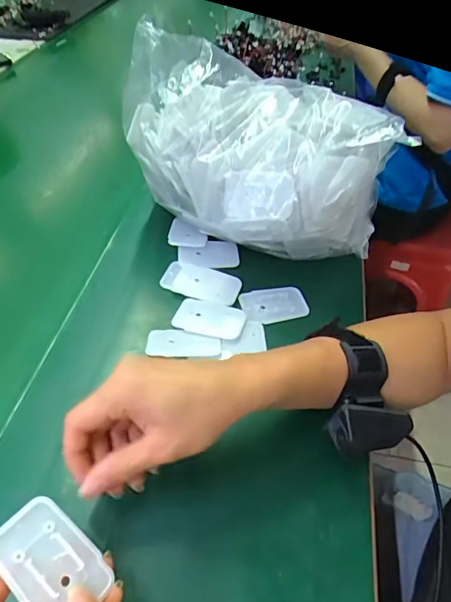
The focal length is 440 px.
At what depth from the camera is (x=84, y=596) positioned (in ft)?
0.781

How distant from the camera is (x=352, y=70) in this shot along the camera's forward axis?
869 millimetres

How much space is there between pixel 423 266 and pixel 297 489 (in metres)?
0.828

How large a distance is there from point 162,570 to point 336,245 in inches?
14.02

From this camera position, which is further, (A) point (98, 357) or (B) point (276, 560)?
(A) point (98, 357)

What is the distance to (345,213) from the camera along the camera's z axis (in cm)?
45.0

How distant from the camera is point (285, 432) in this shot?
378 mm

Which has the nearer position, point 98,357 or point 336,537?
point 336,537

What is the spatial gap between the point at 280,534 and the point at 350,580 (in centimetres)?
5.5

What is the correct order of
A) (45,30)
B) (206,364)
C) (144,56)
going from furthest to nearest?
1. (45,30)
2. (144,56)
3. (206,364)

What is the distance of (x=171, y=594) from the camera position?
0.291 meters

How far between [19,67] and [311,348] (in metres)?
0.889

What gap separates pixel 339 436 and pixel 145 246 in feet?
1.003

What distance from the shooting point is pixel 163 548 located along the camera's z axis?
0.307m

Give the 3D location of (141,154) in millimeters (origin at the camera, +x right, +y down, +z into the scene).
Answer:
(-90, -157, 469)

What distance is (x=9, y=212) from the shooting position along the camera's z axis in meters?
0.849

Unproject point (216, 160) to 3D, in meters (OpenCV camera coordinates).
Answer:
(-0.008, -0.133, 0.419)

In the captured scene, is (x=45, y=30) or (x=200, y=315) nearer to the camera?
(x=200, y=315)

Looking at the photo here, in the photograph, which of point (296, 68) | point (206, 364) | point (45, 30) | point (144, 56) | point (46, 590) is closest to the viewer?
point (46, 590)

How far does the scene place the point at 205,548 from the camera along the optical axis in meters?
0.312

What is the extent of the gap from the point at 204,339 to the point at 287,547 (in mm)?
186

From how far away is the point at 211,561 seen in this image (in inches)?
12.12

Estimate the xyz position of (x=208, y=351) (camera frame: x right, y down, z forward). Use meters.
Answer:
(-0.016, 0.047, 0.406)
